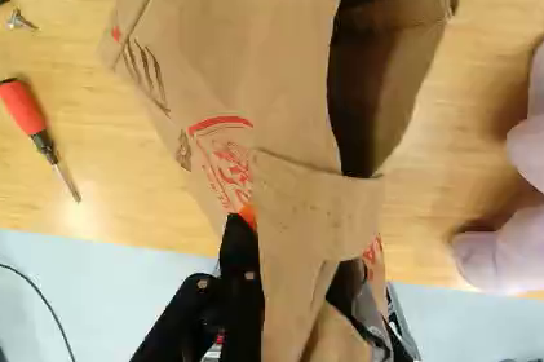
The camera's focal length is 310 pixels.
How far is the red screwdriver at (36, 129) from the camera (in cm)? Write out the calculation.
Actual size ≈ 17.1 cm
Edges: (7, 80), (79, 201)
Apparent size = √((79 - 7)² + (201 - 80)²) = 141 px
Distance = focal length · actual size / apparent size = 310 · 17.1 / 141 = 37.6 cm
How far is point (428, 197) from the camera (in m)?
0.38
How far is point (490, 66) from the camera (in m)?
0.31
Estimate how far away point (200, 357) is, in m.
0.12
